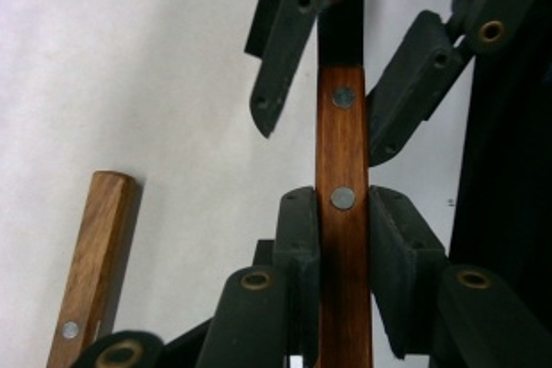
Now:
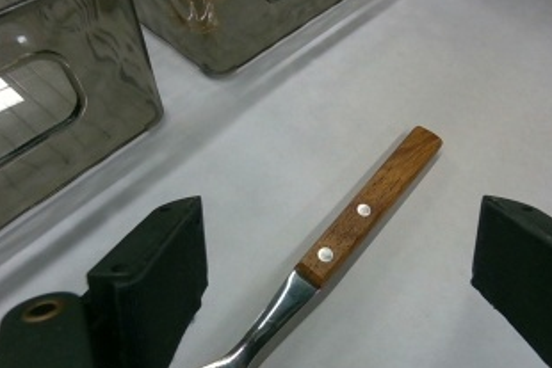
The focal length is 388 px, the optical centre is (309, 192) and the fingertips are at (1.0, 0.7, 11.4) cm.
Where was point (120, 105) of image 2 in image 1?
out of view
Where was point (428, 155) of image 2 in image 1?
[116, 208]
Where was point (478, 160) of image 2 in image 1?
[188, 159]
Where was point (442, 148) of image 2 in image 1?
[138, 179]
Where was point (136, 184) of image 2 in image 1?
out of view
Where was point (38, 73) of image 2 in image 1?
out of view
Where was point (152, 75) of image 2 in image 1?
out of view
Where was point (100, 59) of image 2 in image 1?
out of view
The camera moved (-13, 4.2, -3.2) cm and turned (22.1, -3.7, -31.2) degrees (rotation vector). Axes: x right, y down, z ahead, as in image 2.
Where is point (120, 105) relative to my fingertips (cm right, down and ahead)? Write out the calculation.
In image 1: out of view, so can't triangulate
Depth by eye ≈ 15.8 cm
Right of the camera = (x − centre x) × depth / focal length = (120 − 309) × 15.8 / 388 = -7.7 cm
Down from the camera = (y − centre y) × depth / focal length = (105 − 192) × 15.8 / 388 = -3.5 cm
Offset = (right, down, depth) − fingertips = (-7.7, -3.5, 15.8) − (1.0, 0.7, 11.4) = (-8.7, -4.2, 4.4) cm
Between the fingers? no
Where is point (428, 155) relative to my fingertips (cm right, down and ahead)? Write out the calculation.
In image 1: (116, 208)
Lens distortion: small
With the camera's turn undone = (116, 208) rotated by (-22.1, 3.7, 31.2) degrees = (118, 255)
Disparity in x = 118 − 428 = -310 px
Pixels from centre = 118 − 309 = -191 px
Depth = (focal length × move right − pixels from centre × move ahead) / disparity = (388 × (-13) − (-191) × (-3.2)) / (-310) = (-5044 − 611.2) / (-310) = -5655.2 / (-310) = 18.2 cm
Right of the camera = (x − centre x) × depth / focal length = (428 − 309) × 18.2 / 388 = 5.6 cm
Down from the camera = (y − centre y) × depth / focal length = (155 − 192) × 18.2 / 388 = -1.7 cm
Offset = (right, down, depth) − fingertips = (5.6, -1.7, 18.2) − (1.0, 0.7, 11.4) = (4.6, -2.4, 6.8) cm
Between the fingers? no
